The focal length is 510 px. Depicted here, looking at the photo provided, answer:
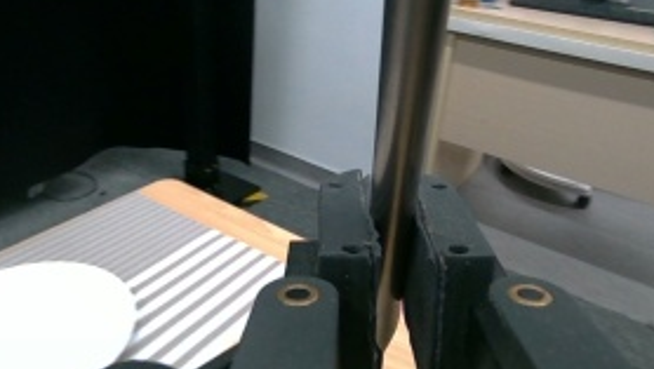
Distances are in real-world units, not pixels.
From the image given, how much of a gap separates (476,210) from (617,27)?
774mm

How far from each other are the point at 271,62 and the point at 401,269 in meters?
1.873

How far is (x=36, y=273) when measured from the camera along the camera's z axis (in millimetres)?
543

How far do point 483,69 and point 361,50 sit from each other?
40.0 centimetres

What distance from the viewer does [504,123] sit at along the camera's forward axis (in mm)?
1507

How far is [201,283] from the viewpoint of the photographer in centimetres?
57.0

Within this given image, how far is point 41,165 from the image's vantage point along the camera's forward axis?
5.257ft

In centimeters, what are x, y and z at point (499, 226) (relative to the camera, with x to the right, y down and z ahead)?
(61.2, 14.9, 179.2)

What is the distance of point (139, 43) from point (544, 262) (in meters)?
1.471

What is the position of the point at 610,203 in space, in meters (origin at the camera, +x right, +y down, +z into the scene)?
(1.111, 0.074, 1.970)

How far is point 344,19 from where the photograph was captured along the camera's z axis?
1642mm

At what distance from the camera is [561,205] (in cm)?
193.9

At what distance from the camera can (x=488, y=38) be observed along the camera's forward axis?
4.705 ft

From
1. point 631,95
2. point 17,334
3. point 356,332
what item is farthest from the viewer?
point 631,95

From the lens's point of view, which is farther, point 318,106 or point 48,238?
point 318,106

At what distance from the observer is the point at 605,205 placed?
1.956 m

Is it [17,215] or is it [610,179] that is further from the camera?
[17,215]
